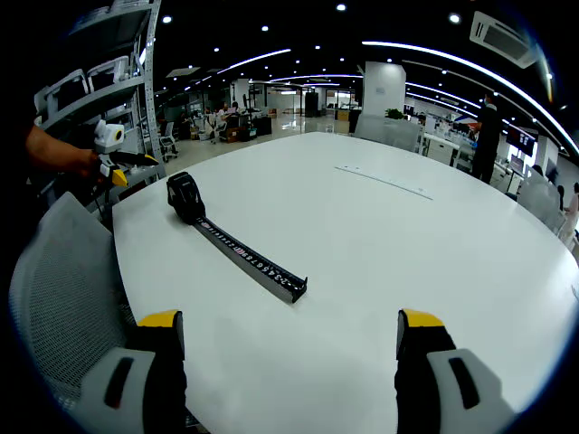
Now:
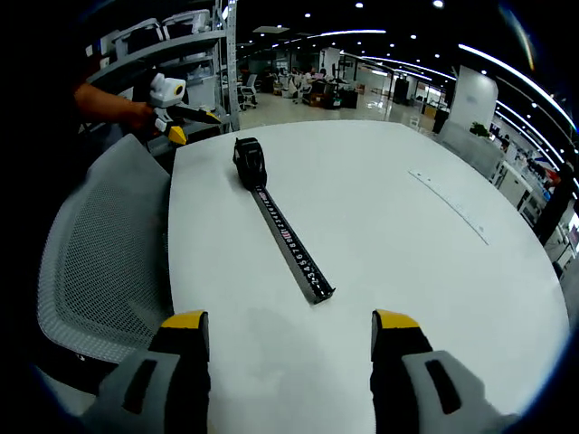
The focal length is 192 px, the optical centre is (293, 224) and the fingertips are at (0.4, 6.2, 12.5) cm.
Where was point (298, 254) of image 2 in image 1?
[258, 263]
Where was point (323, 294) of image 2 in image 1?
[298, 289]
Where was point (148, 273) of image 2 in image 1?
[112, 331]
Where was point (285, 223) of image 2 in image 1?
[235, 242]
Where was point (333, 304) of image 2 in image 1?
[311, 295]
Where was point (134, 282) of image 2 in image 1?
[99, 341]
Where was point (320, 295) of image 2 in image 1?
[295, 291]
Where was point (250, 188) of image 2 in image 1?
[191, 222]
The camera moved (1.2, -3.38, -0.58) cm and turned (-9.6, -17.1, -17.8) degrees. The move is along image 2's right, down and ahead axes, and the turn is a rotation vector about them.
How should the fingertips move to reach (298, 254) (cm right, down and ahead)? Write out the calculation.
Match in image 1: (258, 263)
Lens distortion: small
With the camera's turn undone = (258, 263) rotated by (9.6, 17.1, 17.8) degrees = (310, 227)
Disparity in y = 227 - 254 = -27 px
Pixels from centre = 227 - 224 = 3 px
Depth = (focal length × move down - pixels from centre × move ahead) / disparity = (192 × (-3.38) - 3 × (-0.58)) / (-27) = (-648.96 - (-1.74)) / (-27) = -647.22 / (-27) = 24.0 cm
Right of the camera = (x - centre x) × depth / focal length = (298 - 293) × 24.0 / 192 = 0.6 cm
Down from the camera = (y - centre y) × depth / focal length = (254 - 224) × 24.0 / 192 = 3.8 cm
Offset = (right, down, depth) - fingertips = (0.6, 3.8, 24.0) - (0.4, 6.2, 12.5) = (0.2, -2.4, 11.5) cm
Between the fingers? no
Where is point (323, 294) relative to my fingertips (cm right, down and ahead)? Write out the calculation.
Match in image 1: (298, 289)
Lens distortion: small
With the camera's turn undone = (298, 289) rotated by (9.6, 17.1, 17.8) degrees = (340, 264)
Disparity in y = 264 - 294 = -30 px
Pixels from centre = 264 - 224 = 40 px
Depth = (focal length × move down - pixels from centre × move ahead) / disparity = (192 × (-3.38) - 40 × (-0.58)) / (-30) = (-648.96 - (-23.2)) / (-30) = -625.76 / (-30) = 20.9 cm
Right of the camera ≈ 3.5 cm
Down from the camera ≈ 8.2 cm
Offset = (right, down, depth) - fingertips = (3.5, 8.2, 20.9) - (0.4, 6.2, 12.5) = (3.1, 2.0, 8.4) cm
Between the fingers? no
